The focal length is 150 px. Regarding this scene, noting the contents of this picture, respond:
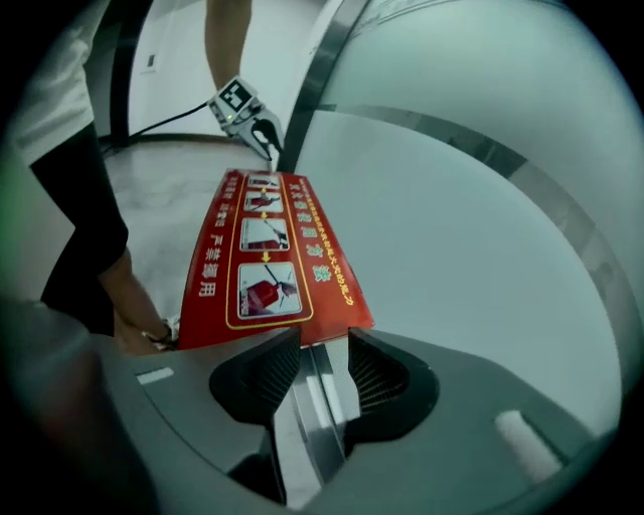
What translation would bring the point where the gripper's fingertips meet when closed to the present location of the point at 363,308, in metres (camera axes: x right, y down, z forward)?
(0.051, 0.005, 0.050)

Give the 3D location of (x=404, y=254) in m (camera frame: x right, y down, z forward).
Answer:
(0.145, 0.001, 0.252)

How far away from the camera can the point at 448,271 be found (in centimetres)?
18.1

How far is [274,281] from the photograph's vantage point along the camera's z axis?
0.479ft

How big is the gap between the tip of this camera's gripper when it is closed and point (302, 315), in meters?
0.029

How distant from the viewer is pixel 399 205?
262 mm

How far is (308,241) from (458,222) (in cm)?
21.4

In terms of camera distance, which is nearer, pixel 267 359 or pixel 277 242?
pixel 267 359

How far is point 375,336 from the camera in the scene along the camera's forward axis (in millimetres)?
80

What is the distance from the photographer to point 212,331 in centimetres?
9.9

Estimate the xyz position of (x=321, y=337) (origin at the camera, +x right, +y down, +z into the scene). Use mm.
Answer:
(-1, 74, 125)

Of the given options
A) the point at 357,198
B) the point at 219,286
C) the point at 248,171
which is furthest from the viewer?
the point at 357,198

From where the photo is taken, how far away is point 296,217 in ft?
0.718

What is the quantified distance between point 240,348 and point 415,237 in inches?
10.71

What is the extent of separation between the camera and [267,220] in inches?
7.78

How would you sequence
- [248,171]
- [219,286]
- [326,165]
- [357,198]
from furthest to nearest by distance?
[326,165], [357,198], [248,171], [219,286]

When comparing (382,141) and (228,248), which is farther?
(382,141)

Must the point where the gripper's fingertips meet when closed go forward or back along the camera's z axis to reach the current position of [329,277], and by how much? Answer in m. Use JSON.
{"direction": "forward", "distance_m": 0.063}

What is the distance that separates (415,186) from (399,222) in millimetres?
71

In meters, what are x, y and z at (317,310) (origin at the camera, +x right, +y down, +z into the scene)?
(-0.005, 0.054, 0.141)

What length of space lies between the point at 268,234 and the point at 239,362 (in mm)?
151

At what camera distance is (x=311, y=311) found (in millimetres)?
138

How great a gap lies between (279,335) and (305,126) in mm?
1029

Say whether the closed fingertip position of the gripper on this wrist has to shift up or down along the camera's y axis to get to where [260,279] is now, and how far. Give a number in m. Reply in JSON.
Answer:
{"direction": "up", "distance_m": 0.029}

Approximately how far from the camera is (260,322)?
118mm

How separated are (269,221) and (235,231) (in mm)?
46

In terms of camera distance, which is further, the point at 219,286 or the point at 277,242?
the point at 277,242
